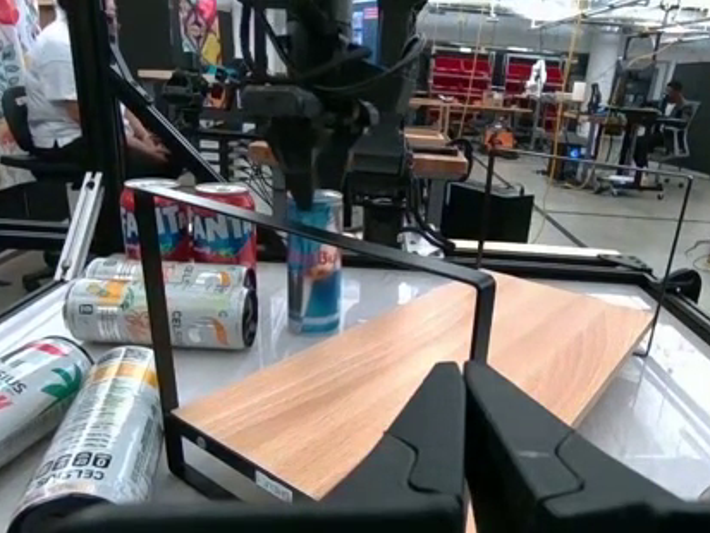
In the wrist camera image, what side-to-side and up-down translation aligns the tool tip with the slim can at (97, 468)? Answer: left by 16 cm, down by 11 cm
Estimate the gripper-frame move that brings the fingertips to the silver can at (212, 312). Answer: left by 18 cm, down by 12 cm, forward by 36 cm
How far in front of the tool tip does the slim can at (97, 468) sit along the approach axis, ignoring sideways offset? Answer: 13 cm
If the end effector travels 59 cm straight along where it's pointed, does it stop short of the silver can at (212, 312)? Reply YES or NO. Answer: NO
